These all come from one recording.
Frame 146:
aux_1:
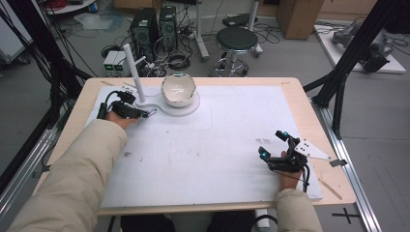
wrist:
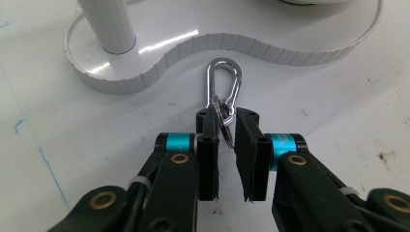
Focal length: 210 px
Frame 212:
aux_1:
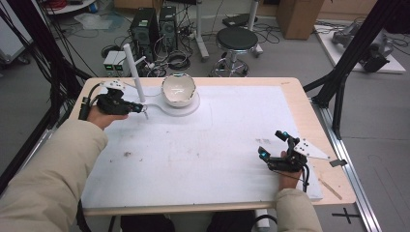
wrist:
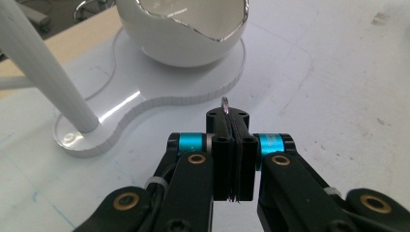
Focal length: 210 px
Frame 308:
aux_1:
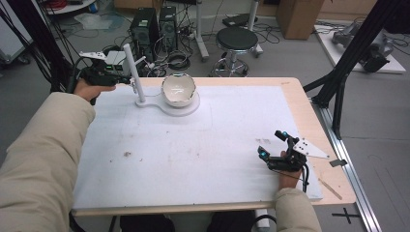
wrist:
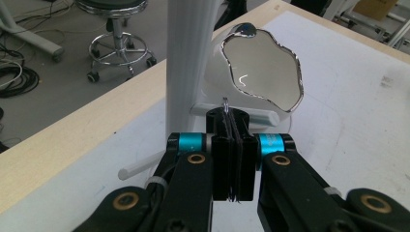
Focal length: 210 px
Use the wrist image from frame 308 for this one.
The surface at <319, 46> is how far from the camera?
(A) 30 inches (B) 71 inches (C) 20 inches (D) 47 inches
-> C
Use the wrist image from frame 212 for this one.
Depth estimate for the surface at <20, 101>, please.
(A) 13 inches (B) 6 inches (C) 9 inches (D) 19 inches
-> C
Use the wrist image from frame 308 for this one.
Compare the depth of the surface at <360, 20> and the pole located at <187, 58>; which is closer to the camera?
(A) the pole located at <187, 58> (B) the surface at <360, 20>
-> A
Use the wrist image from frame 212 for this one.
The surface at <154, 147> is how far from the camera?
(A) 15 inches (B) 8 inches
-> B
